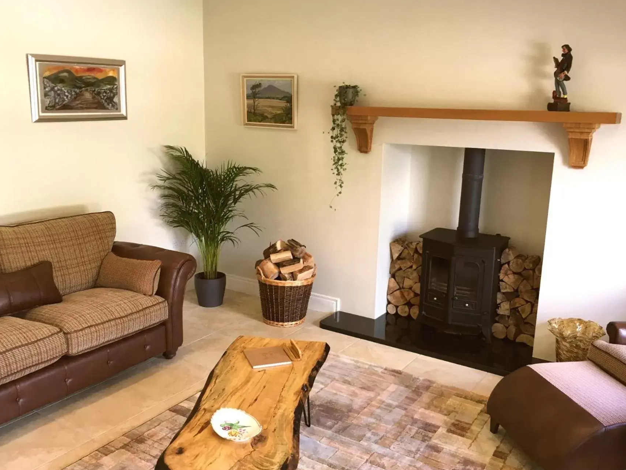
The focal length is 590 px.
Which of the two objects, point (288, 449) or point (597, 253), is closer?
point (288, 449)

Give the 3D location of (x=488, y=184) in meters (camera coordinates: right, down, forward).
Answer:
(1.26, -0.36, 4.23)

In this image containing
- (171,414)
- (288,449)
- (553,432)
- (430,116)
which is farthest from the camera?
(430,116)

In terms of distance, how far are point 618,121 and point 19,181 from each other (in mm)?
3643

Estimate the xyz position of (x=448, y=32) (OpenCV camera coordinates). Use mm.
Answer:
(877, -1308, 3793)

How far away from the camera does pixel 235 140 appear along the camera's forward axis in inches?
196

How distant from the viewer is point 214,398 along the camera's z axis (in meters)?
2.47

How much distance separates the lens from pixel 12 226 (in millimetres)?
3567

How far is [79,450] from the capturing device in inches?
111

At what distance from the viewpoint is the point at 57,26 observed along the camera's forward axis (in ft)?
12.7

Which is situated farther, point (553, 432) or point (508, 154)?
point (508, 154)

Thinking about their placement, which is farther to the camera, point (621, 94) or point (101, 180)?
point (101, 180)

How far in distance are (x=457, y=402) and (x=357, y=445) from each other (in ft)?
2.41

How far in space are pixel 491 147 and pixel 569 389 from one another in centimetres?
167

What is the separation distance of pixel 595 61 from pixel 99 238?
10.7 ft

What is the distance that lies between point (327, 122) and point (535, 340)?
212 centimetres

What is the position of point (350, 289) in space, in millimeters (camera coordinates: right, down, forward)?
(292, 419, 4549)

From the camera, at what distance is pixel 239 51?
4.78m

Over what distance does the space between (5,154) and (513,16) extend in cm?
325

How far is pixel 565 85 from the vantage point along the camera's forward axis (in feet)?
11.4

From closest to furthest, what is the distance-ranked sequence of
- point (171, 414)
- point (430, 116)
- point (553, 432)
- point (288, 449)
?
1. point (288, 449)
2. point (553, 432)
3. point (171, 414)
4. point (430, 116)

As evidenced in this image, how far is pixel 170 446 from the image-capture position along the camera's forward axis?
83.6 inches

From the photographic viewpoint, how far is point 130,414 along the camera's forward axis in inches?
125
